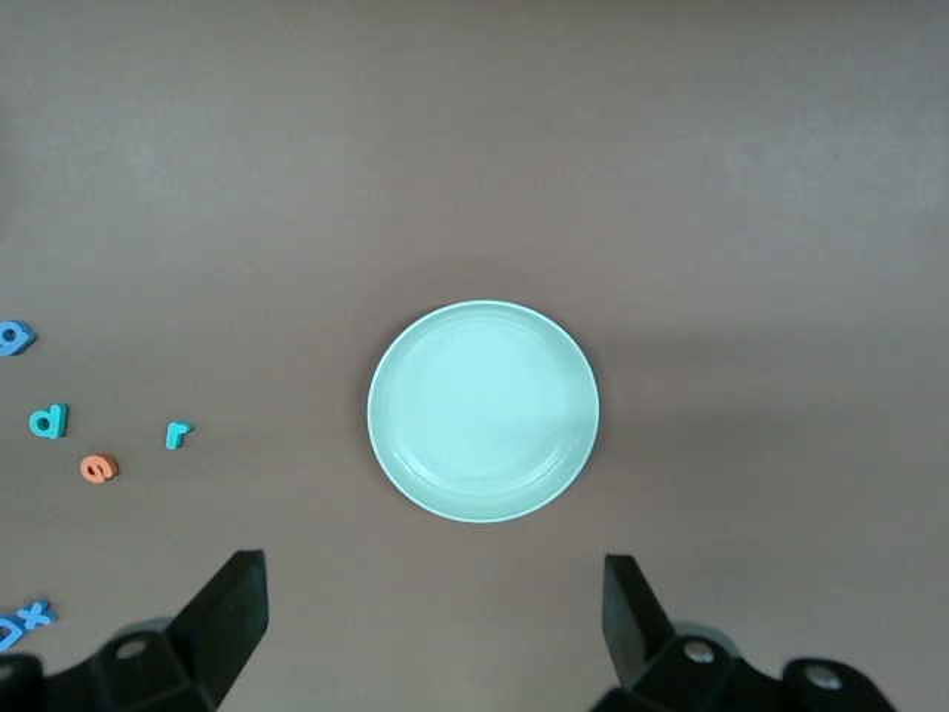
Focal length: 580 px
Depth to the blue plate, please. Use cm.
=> Close to 50.6 cm.
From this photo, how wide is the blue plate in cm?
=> Around 19.7 cm across.
